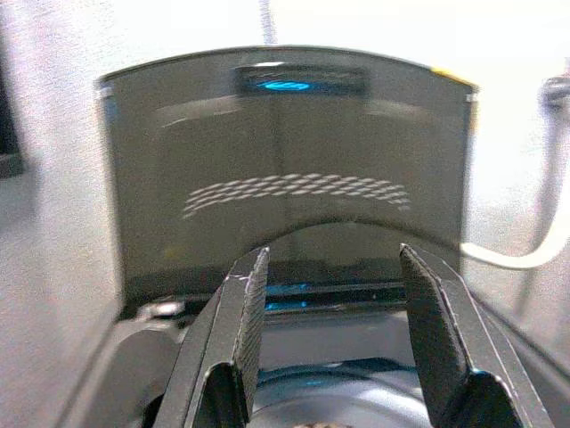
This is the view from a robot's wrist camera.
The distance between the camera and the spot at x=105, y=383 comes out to 13.0 in.
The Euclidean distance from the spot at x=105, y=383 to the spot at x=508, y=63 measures 28.5 in.
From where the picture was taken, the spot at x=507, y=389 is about 2.4 in away.
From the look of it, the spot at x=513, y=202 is 25.1 in from the camera.
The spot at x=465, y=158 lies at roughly 17.2 in from the camera.
